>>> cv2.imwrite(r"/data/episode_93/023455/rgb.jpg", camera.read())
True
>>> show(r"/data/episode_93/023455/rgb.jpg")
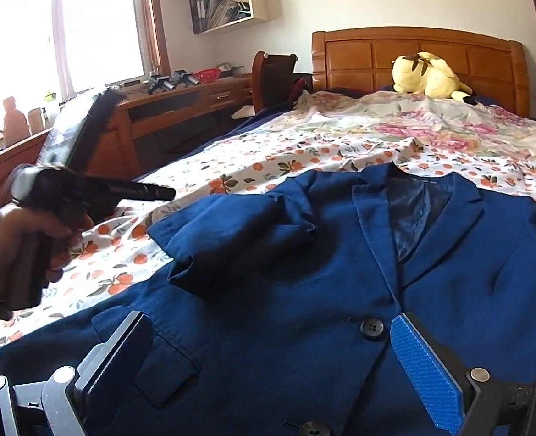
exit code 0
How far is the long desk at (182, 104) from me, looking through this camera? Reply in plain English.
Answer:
Along the camera's viewing axis, the long desk at (182, 104) is 1445 mm out.
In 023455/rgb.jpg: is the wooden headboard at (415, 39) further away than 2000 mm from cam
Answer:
no
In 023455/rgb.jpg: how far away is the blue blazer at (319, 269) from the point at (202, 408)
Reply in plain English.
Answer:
The straight-line distance between the point at (202, 408) and the blue blazer at (319, 269) is 171 mm.
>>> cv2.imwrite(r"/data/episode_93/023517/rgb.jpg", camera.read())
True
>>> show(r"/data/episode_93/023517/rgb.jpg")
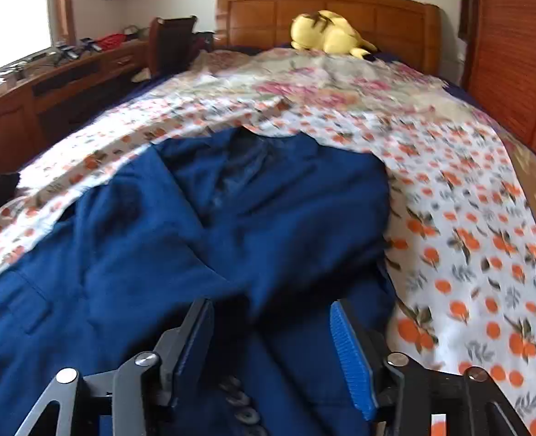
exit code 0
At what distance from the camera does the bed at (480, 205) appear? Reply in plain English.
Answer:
The image puts the bed at (480, 205) at a depth of 370 mm.
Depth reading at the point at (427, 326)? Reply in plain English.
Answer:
Seen from the camera, the point at (427, 326) lies at a depth of 225 mm.
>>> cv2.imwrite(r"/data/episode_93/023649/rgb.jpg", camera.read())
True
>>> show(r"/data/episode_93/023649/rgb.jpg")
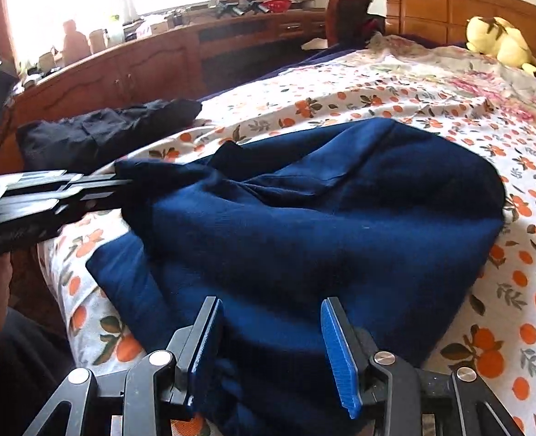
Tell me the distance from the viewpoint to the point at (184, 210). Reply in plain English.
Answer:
In camera coordinates, the point at (184, 210) has a depth of 163 mm.
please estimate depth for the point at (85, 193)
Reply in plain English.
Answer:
The range from the camera to the point at (85, 193) is 156 mm.
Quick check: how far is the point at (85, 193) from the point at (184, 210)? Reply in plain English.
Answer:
The straight-line distance between the point at (85, 193) and the point at (184, 210) is 70 mm.
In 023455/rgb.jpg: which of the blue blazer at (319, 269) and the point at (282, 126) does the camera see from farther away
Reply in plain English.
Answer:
Ranking the blue blazer at (319, 269) and the point at (282, 126) by depth, the farther comes out as the point at (282, 126).
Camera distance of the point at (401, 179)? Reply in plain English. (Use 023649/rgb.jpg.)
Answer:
Looking through the camera, the point at (401, 179) is about 195 mm away.
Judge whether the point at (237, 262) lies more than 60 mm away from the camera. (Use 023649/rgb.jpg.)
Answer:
yes
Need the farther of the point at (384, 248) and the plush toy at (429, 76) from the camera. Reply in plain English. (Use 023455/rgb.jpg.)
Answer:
As for the point at (384, 248) and the plush toy at (429, 76), the farther away is the plush toy at (429, 76).
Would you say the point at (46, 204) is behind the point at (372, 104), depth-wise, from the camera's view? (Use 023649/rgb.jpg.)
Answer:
no
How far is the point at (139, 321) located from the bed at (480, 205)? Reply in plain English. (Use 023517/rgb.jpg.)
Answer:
In the real scene, the point at (139, 321) and the bed at (480, 205) are separated by 499 mm, point to point.
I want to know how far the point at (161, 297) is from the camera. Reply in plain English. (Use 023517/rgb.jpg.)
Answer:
The depth at the point at (161, 297) is 234 mm.
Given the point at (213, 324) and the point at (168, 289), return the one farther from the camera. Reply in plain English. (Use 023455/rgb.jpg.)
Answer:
Between the point at (213, 324) and the point at (168, 289), the greater distance from the camera belongs to the point at (168, 289).
